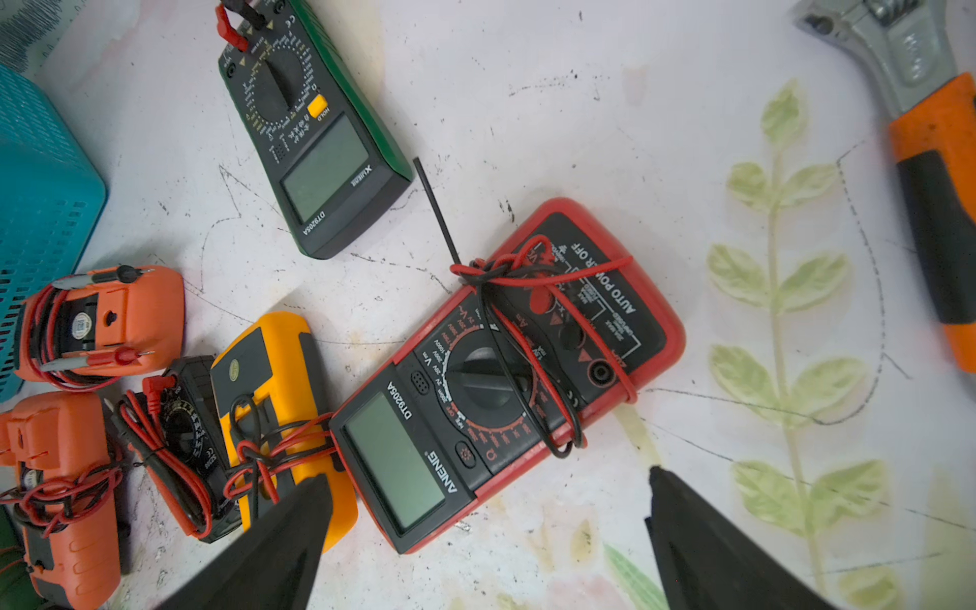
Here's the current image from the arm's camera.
How far should the hand move laterally to line up with the red multimeter at pixel <502, 369>?
0.3 inches right.
How far into the scene is the red multimeter at pixel <502, 369>, counting from the camera?
A) 6.0 inches
B) 1.5 inches
C) 3.8 inches
D) 2.4 inches
A
